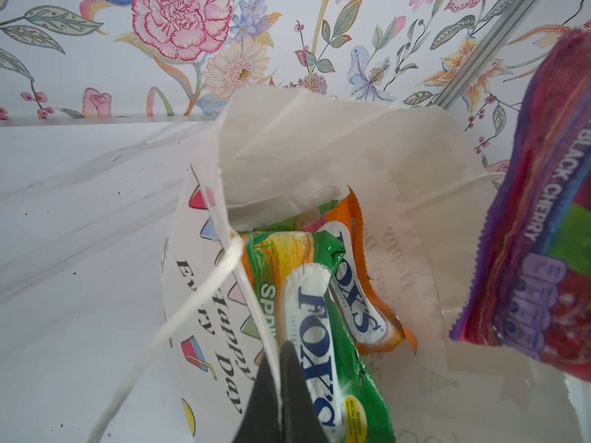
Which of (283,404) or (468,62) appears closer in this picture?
(283,404)

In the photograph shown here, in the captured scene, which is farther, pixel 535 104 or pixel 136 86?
pixel 136 86

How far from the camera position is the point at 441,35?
2.059 ft

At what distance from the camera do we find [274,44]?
1.606 feet

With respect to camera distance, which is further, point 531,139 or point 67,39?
point 67,39

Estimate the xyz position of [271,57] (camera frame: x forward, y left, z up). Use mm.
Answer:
(508, 51, 321)

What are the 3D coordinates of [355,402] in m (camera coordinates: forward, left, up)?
(0.136, -0.031, -0.089)

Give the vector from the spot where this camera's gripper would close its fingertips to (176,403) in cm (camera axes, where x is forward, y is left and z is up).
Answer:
(17.8, 12.7, -14.1)

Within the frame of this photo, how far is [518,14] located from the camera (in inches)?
24.45

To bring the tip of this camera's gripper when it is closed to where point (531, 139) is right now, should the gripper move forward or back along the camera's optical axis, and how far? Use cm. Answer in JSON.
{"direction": "forward", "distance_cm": 1.8}

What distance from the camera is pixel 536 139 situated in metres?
0.111

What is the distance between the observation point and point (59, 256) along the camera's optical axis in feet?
1.002

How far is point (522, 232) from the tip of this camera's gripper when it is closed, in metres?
0.116

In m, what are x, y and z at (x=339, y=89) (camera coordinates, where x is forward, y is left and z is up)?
(0.644, -0.111, 0.321)

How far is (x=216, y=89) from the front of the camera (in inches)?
20.01

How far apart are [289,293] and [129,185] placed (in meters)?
0.375

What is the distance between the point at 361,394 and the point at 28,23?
0.576 metres

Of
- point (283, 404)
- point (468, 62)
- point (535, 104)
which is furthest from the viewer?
point (468, 62)

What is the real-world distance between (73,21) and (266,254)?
18.69 inches

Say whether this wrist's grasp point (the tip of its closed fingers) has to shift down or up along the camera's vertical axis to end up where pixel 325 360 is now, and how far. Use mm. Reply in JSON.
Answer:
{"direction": "down", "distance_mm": 18}

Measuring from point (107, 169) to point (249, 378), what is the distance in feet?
1.388

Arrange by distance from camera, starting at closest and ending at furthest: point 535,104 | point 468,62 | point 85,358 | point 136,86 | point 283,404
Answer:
point 283,404
point 535,104
point 85,358
point 136,86
point 468,62

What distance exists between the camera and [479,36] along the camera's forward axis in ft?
2.193

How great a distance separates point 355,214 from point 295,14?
462 mm

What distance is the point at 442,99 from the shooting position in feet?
2.621

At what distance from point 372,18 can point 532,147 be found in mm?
567

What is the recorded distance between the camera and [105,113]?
1.491 ft
